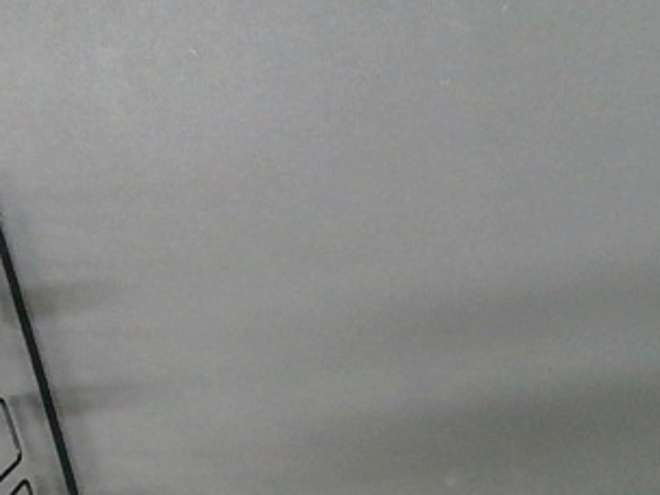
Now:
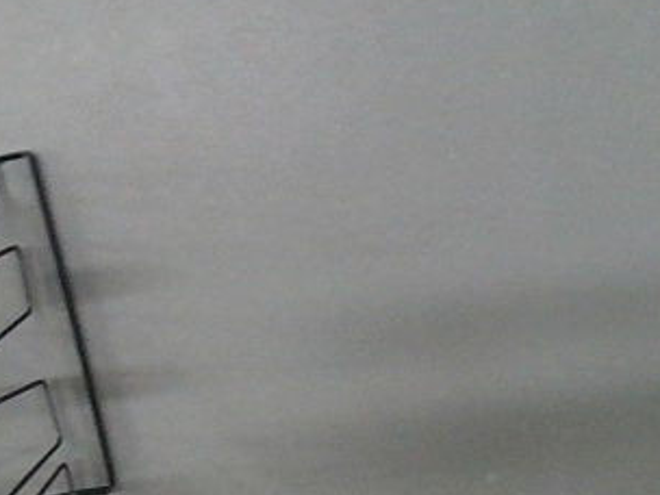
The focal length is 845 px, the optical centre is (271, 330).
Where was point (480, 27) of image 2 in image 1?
[419, 35]
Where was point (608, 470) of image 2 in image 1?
[566, 470]
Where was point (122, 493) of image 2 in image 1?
out of view
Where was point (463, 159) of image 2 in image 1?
[408, 167]
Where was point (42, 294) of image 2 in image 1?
out of view
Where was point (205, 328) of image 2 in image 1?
[159, 342]
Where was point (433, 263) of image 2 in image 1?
[382, 271]
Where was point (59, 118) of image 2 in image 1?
[7, 138]
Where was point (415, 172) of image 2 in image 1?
[361, 181]
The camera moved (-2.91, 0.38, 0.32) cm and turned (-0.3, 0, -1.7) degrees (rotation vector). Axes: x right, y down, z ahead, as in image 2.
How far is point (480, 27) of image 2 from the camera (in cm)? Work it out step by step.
Match in image 1: (419, 35)
Lens distortion: small
Corrected for the turn = (419, 35) rotated by (0.3, 0, 1.7) degrees = (428, 35)
Shift in x = 428 - 480 = -52 px
Pixels from centre = 428 - 271 = 157 px
Depth = (focal length * move right - pixels from centre * move ahead) / shift = (845 * (-2.91) - 157 * 0.32) / (-52) = (-2458.95 - 50.24) / (-52) = -2509.19 / (-52) = 48.3 cm
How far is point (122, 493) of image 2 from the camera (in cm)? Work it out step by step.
Match in image 1: out of view, so can't triangulate
Estimated depth: about 56.2 cm
